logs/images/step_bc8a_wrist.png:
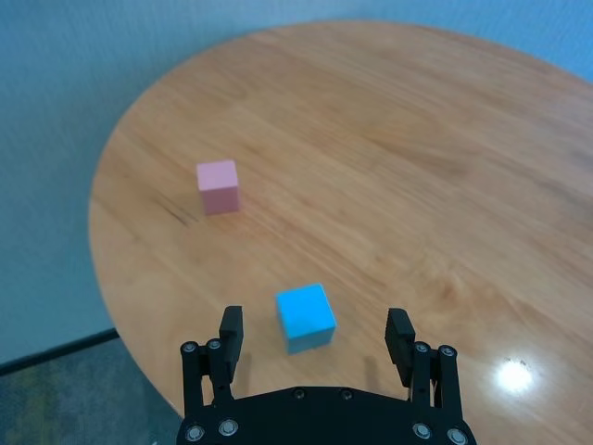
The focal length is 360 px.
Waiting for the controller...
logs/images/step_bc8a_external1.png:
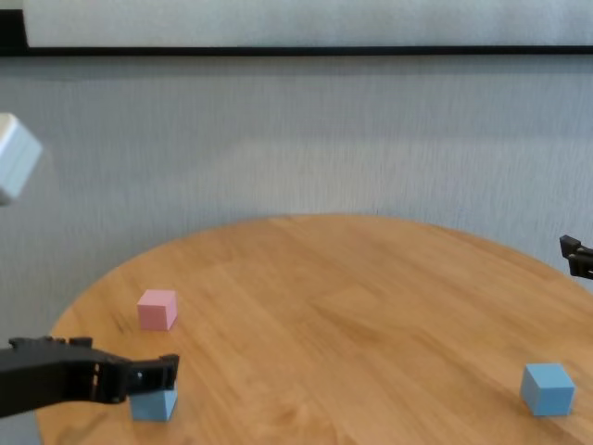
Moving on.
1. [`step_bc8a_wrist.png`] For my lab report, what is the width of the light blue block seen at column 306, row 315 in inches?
about 1.2 in
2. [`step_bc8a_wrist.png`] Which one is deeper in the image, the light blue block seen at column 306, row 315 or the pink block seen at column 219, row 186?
the pink block
